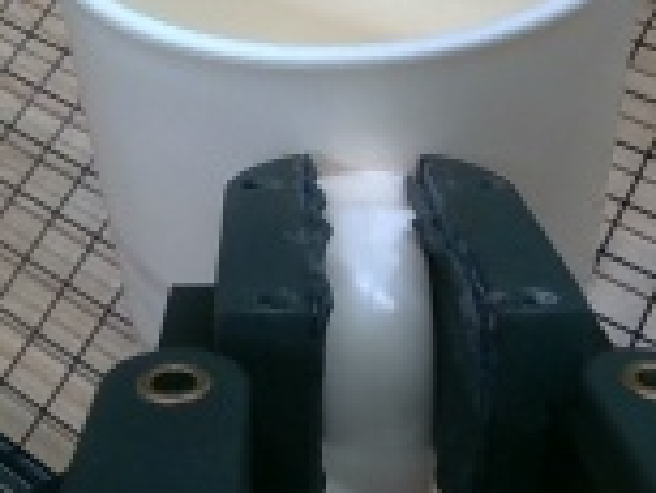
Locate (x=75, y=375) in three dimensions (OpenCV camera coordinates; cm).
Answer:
(-5.8, 2.9, 21.2)

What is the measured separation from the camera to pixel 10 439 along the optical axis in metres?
0.208

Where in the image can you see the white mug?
(353, 19)

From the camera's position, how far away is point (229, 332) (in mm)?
74

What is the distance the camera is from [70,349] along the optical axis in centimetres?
21.5

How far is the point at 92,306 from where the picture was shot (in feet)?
0.716

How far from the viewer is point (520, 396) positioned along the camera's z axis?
75 millimetres

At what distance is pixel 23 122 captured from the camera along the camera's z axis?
9.51 inches

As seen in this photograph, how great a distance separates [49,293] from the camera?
0.221 metres

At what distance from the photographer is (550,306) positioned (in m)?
0.074

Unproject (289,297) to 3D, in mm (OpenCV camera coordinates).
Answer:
(-3, 4, 75)

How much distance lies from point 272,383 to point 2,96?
0.197 metres
